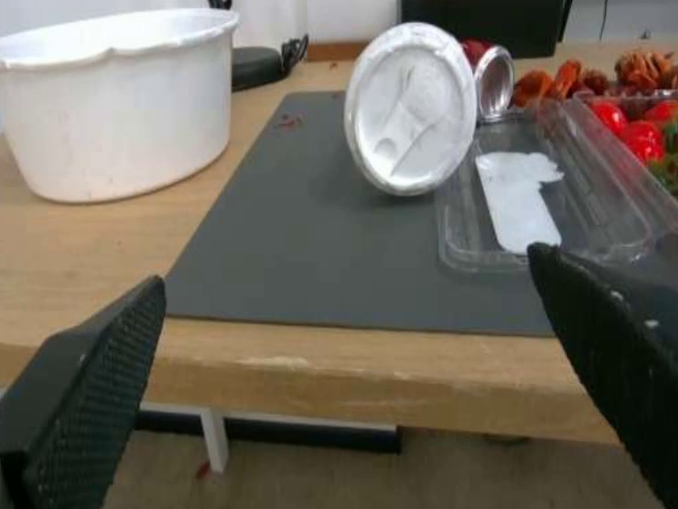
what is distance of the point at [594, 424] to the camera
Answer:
7.4in
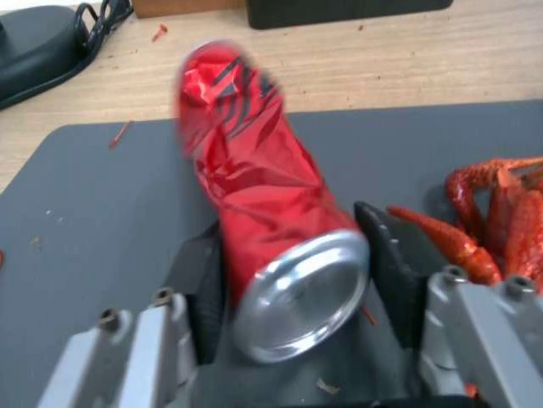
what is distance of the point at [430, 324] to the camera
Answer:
3.1in
